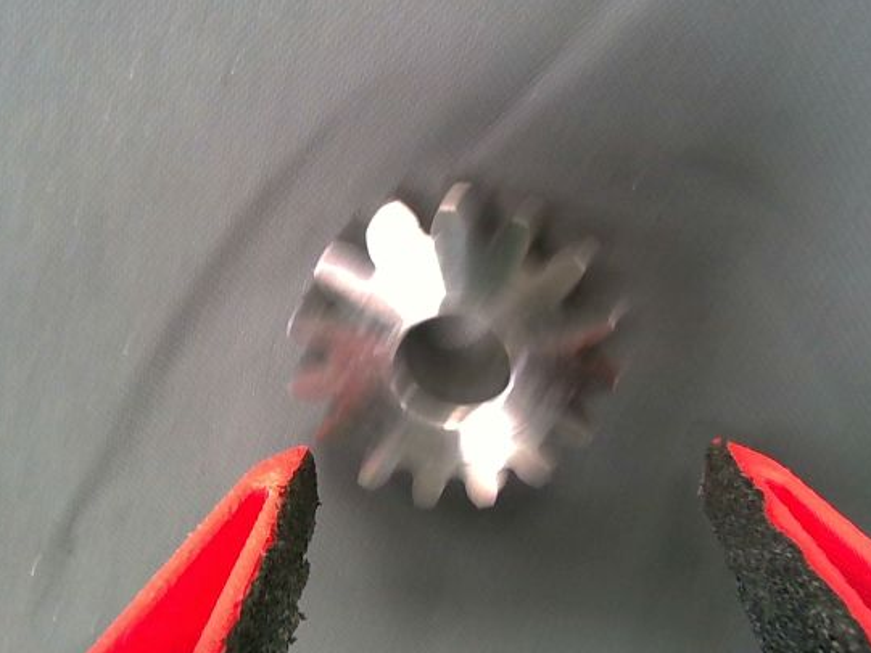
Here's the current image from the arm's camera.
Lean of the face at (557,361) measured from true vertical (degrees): 70
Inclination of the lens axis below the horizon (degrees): 69
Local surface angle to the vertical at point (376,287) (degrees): 68
